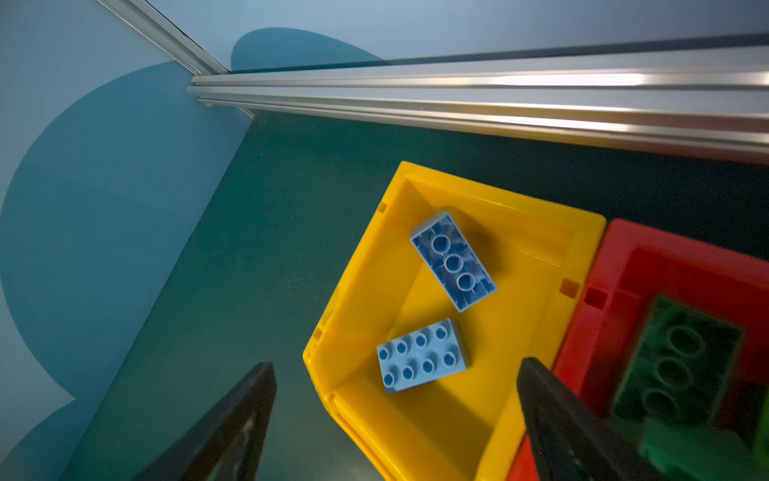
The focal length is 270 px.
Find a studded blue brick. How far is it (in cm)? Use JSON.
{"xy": [439, 241], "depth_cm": 18.6}
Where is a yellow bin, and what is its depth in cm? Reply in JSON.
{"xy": [444, 429], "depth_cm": 18.3}
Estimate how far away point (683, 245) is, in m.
0.113
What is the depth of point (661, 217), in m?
0.168
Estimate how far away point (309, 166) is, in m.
0.367
